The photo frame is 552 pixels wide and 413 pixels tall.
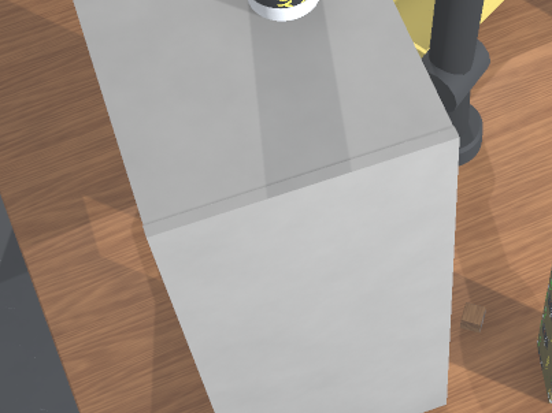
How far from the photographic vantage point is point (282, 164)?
90.1cm

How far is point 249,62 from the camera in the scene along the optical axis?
37.49 inches

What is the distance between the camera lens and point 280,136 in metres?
0.914

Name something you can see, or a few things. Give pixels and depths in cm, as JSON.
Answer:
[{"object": "block", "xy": [473, 317], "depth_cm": 136.4}]

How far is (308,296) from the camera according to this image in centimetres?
102.9

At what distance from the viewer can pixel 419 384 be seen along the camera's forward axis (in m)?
1.268

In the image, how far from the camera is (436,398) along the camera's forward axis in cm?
131.5

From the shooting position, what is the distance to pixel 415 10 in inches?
63.82

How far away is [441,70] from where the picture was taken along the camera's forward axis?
135.7 centimetres
